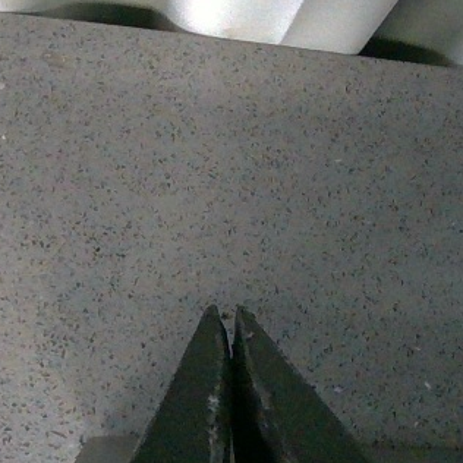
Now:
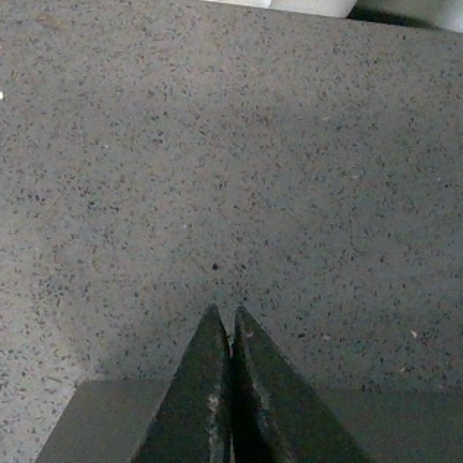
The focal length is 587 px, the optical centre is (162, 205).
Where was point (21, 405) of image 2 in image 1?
[24, 460]
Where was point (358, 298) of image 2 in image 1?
[370, 348]
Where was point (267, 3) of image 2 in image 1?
[278, 39]
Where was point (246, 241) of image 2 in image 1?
[256, 289]
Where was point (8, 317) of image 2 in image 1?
[11, 368]
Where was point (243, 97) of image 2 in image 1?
[253, 138]
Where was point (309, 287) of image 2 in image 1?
[320, 338]
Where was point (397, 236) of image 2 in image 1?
[411, 284]
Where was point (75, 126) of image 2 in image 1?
[80, 169]
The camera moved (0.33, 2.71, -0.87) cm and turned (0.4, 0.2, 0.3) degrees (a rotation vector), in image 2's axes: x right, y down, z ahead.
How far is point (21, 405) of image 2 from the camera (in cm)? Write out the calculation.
Same point in image 1: (24, 460)
Lens distortion: small
Without the rotation = (24, 460) rotated by (-0.4, -0.2, -0.3) degrees = (23, 466)
Parallax in y = 466 - 405 = 61 px
Pixels from centre = 466 - 205 = 261 px
Depth = (focal length · move down - pixels from centre · move ahead) / parallax = (587 · 2.71 - 261 · (-0.87)) / 61 = (1590.77 - (-227.07)) / 61 = 1817.84 / 61 = 29.8 cm
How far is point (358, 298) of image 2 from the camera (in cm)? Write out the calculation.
Same point in image 1: (370, 348)
Lens distortion: small
Without the rotation = (370, 348) rotated by (-0.4, -0.2, -0.3) degrees = (369, 351)
Parallax in y = 351 - 298 = 53 px
Pixels from centre = 351 - 205 = 146 px
Depth = (focal length · move down - pixels from centre · move ahead) / parallax = (587 · 2.71 - 146 · (-0.87)) / 53 = (1590.77 - (-127.02)) / 53 = 1717.79 / 53 = 32.4 cm
